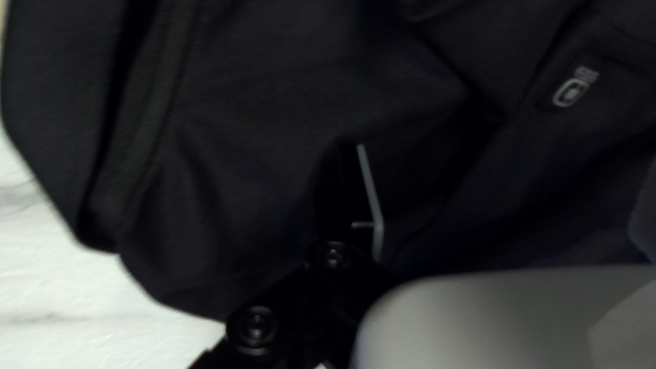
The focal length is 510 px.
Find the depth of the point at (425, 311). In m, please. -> About 0.077 m.
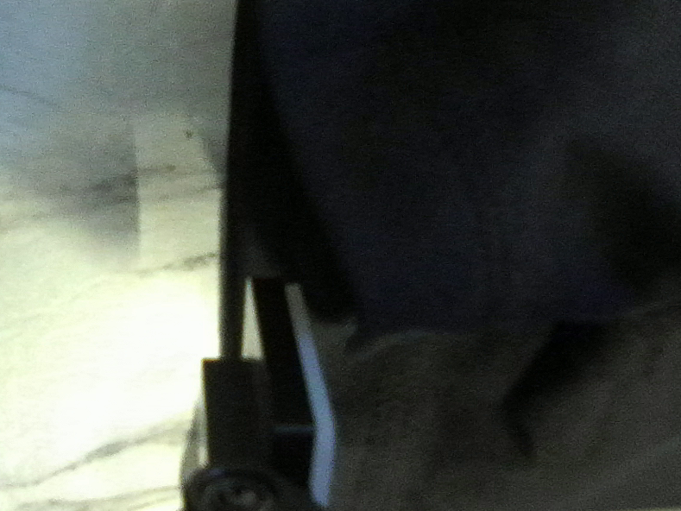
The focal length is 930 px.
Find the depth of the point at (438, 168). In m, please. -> About 0.140 m.
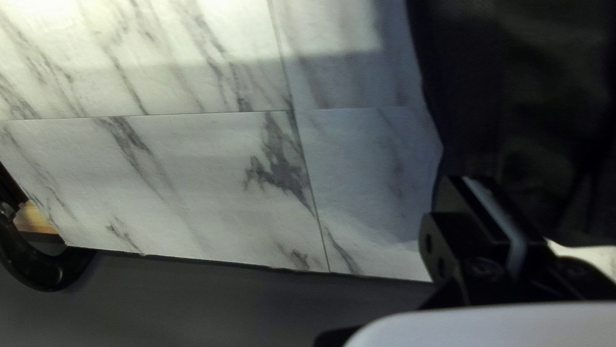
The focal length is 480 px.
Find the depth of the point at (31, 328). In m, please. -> About 0.480 m.
